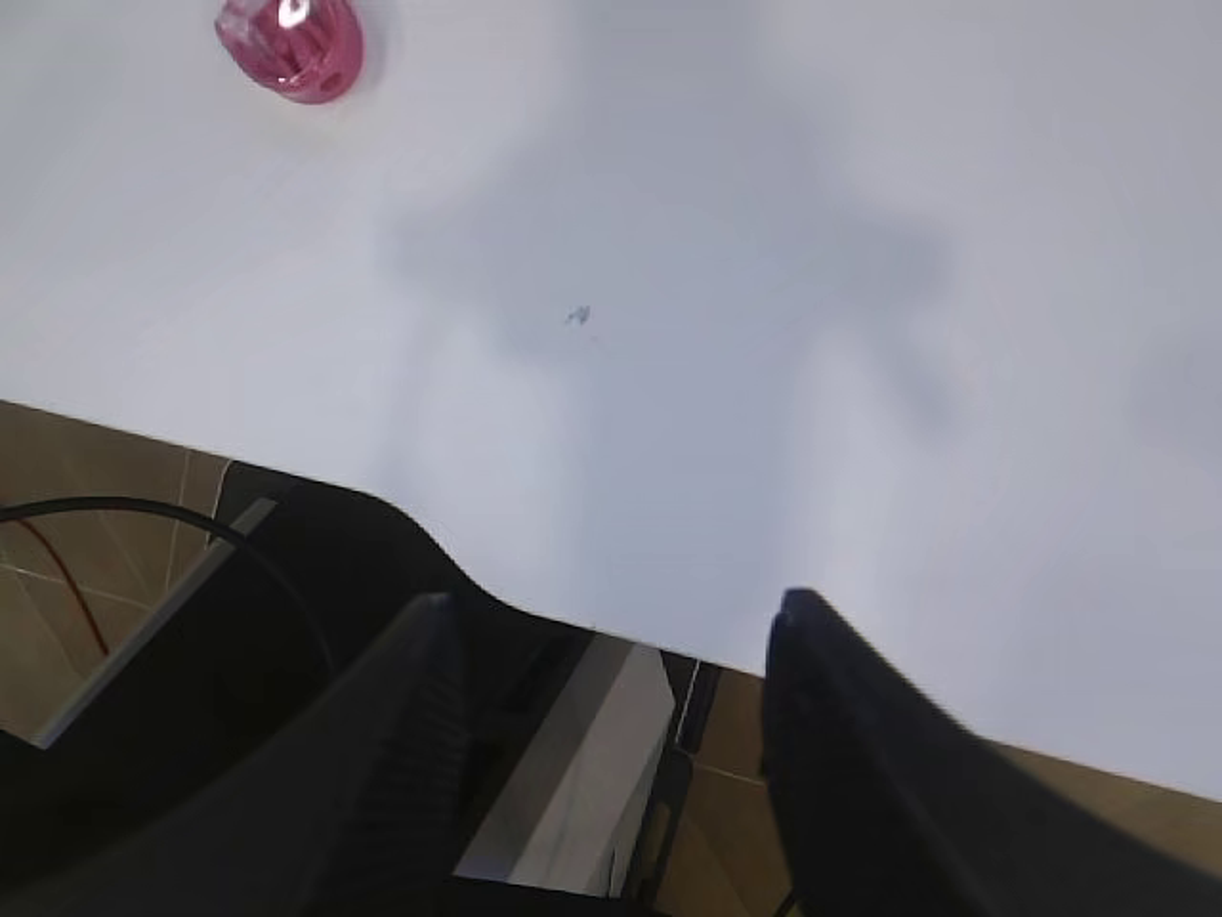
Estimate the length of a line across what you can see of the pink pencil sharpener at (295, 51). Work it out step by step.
Real span ≈ 3.9 cm
Endpoints: (228, 51), (361, 51)
Span in the image = 361 - 228 = 133 px
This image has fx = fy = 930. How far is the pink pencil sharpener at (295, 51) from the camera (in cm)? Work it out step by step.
Distance = focal length · real span / span in the image = 930 · 3.9 / 133 = 27.3 cm
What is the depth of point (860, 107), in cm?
27.5
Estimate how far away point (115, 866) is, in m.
0.06
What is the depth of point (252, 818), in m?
0.07
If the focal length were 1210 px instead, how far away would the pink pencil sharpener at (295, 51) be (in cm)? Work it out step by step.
Distance = focal length · real span / span in the image = 1210 · 3.9 / 133 = 35.5 cm
